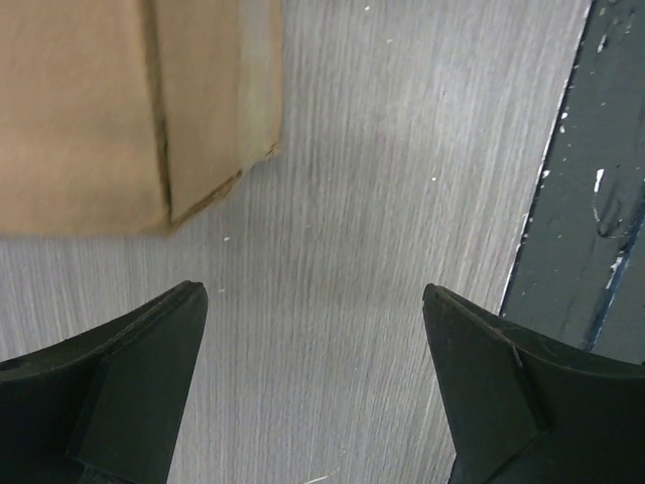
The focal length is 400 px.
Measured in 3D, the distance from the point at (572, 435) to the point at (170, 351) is 9.8 centimeters.
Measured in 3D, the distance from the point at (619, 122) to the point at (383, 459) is 26.3 centimeters.
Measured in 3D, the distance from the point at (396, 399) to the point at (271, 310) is 10.8 centimeters.
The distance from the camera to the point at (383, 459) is 29.0 centimeters.
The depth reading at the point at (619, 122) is 20.6 centimeters.
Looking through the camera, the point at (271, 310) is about 25.2 centimeters away.
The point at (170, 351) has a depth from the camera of 11.4 centimeters.
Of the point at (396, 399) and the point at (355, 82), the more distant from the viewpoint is the point at (396, 399).
